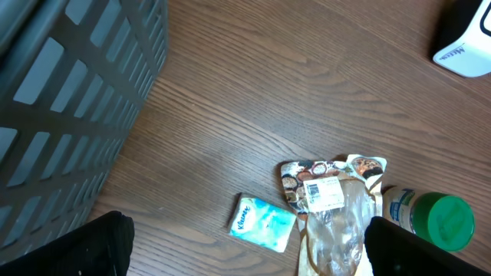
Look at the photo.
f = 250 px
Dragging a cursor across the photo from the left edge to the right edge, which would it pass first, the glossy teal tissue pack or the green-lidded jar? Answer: the glossy teal tissue pack
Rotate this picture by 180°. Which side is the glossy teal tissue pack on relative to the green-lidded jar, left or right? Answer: right
